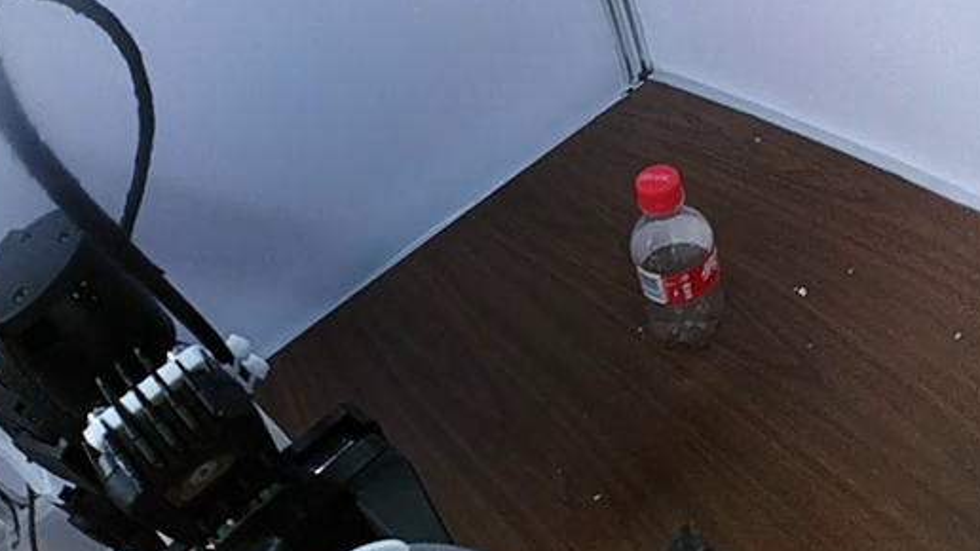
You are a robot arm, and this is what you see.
Is it a mistake to try to cover the red cap at [659, 183] with a cloth cut exactly to the outline of the red-capped bottle at [673, 246]?
Answer:
No.
Which would hide a larger part of the camera image when carried close to the lens, the red-capped bottle at [673, 246] or the red cap at [659, 183]?
Answer:
The red-capped bottle.
If this photo were printed and then turned round through a full circle, which side would the red cap at [659, 183] be on, left or right?
Answer:
Right.
Would taping a card over the right half of the image leave the red cap at [659, 183] mostly uncovered?
Answer:
No.
